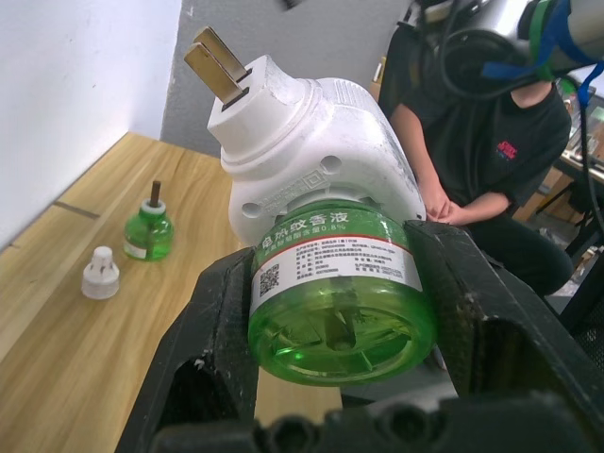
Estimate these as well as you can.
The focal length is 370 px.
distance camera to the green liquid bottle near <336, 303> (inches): 3
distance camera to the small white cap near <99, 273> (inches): 11
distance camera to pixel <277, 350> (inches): 3
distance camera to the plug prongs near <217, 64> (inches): 4
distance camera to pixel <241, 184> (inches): 4
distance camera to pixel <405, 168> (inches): 4
